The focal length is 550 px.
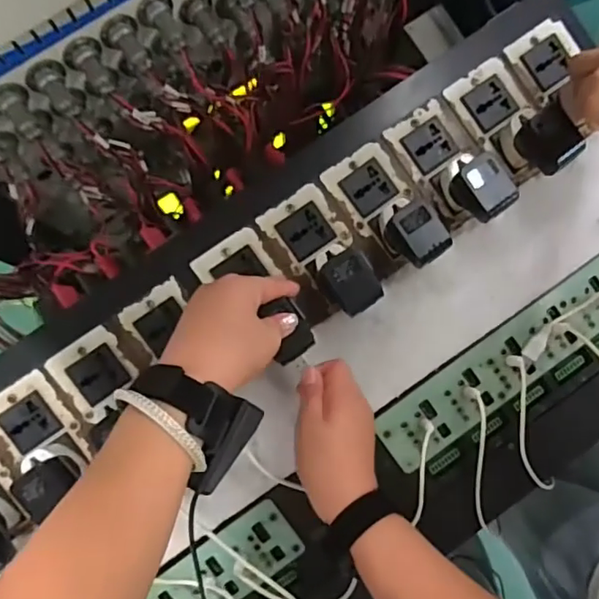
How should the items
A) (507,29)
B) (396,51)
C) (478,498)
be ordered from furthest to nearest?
(396,51), (507,29), (478,498)

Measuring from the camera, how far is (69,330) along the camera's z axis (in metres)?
0.52

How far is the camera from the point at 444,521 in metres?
0.48

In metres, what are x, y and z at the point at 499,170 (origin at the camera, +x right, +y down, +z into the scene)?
(0.167, -0.105, 0.450)

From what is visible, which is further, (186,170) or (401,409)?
(186,170)

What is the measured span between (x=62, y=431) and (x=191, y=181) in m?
0.28

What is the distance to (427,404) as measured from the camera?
49.8 centimetres

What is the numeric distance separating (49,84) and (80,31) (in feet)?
0.15

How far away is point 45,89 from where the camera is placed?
47.9 centimetres

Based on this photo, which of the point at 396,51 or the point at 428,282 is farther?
the point at 396,51

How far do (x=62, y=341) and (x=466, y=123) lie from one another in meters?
0.41

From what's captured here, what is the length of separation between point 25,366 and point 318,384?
0.27 m

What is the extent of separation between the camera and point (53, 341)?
20.39 inches

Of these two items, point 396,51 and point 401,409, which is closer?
point 401,409

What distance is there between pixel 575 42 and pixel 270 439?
0.47 metres

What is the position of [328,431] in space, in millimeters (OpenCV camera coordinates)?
(23, 98, 398)

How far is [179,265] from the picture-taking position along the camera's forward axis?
51.3 centimetres

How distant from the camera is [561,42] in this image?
20.48 inches

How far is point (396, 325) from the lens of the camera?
1.631ft

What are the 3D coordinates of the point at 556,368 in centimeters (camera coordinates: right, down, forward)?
(24.7, 6.6, 49.7)

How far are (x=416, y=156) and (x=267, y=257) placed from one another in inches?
6.50

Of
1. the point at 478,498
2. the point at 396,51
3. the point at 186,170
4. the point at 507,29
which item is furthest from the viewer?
the point at 396,51

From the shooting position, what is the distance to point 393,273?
505 millimetres
